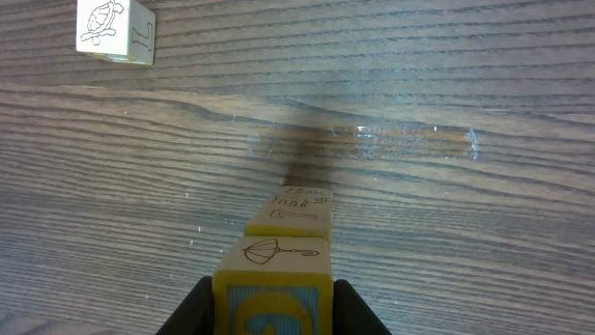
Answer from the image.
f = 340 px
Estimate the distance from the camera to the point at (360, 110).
195 millimetres

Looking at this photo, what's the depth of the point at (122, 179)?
213 millimetres

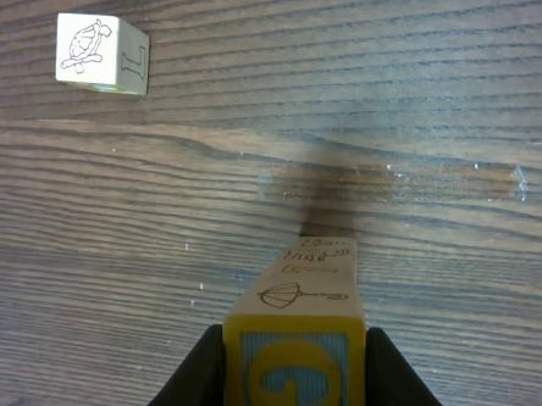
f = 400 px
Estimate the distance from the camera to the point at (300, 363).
82 millimetres

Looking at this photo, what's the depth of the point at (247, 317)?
85 millimetres

